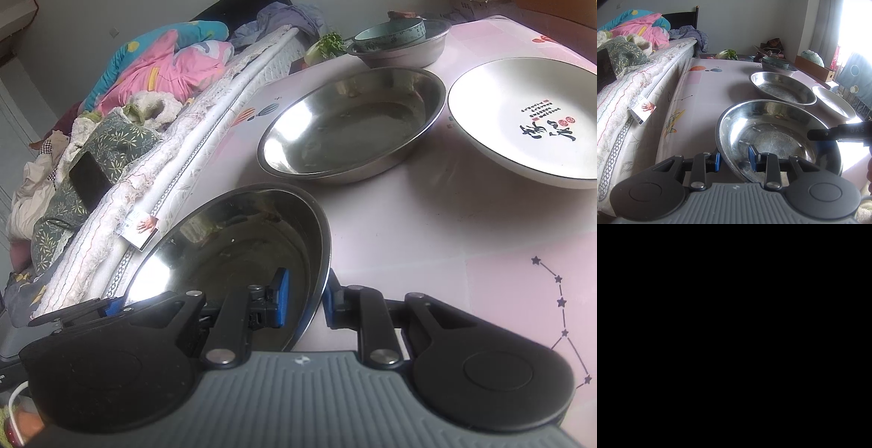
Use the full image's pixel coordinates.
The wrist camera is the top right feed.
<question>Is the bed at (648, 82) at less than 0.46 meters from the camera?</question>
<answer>yes</answer>
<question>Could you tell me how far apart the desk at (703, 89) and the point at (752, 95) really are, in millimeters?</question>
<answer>My estimate is 128 millimeters.</answer>
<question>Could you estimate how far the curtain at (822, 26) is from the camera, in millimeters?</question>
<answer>It's 1092 millimeters away.</answer>
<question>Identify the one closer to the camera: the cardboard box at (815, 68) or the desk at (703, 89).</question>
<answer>Looks like the desk.</answer>
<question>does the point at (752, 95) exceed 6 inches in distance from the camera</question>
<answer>yes</answer>
